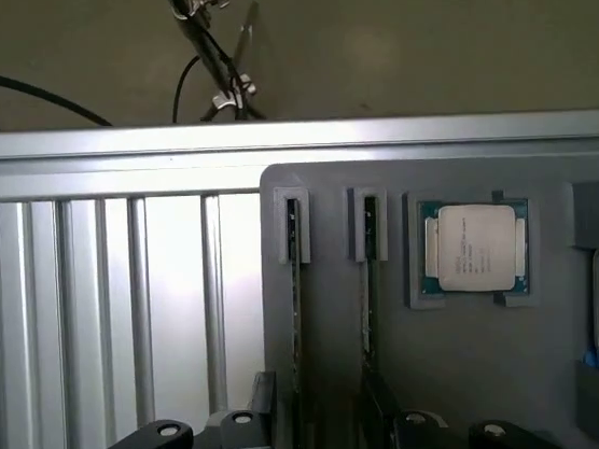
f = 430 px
<question>How far away does the slotted grey plastic holder at <481, 360> sit from the point where this was shot, in cm? Tell me briefly.</question>
<answer>Somewhere near 22.1 cm.</answer>
<question>Camera distance of point <401, 186>, in cm? Tell me briefly.</question>
<answer>Roughly 21.7 cm.</answer>
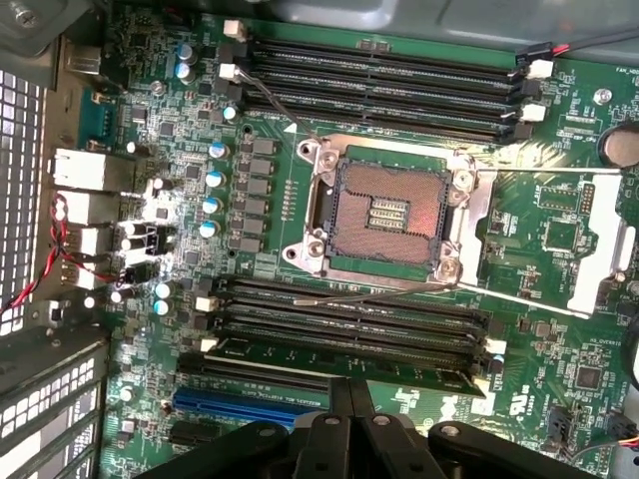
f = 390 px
<question>How far away does the CPU socket at <383, 216> sit from the point where this was shot, in cm? Tell me briefly.</question>
<answer>Somewhere near 20.8 cm.</answer>
<question>Camera distance of the ram at <300, 356>, in cm? Tell me briefly.</question>
<answer>Roughly 20.0 cm.</answer>
